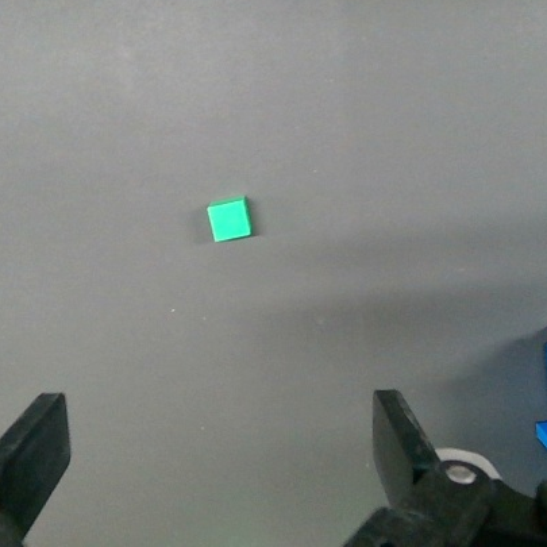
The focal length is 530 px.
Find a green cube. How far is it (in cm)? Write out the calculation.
Pixel: (231, 219)
Edge pixels: (226, 198), (234, 239)
Span in pixels = √((234 − 226)² + (239 − 198)²) = 42 px
True span ≈ 4.1 cm
Depth = focal length × true span ÷ span in pixels = 530 × 4.1 ÷ 42 = 51.7 cm
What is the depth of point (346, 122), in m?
0.518
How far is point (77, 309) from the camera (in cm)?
56.7
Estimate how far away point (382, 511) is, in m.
0.086
